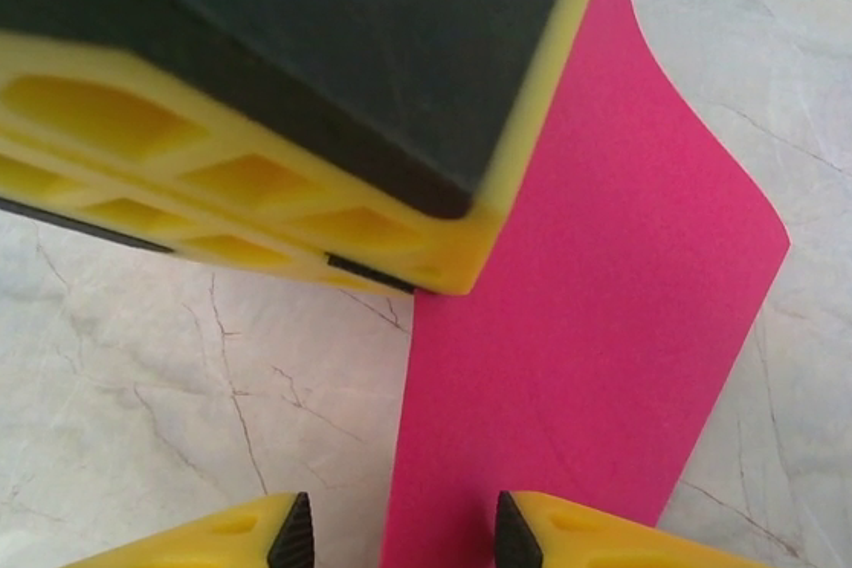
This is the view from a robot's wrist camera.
The paper plane at (585, 342) sits 6.1 cm from the gripper's fingertips.
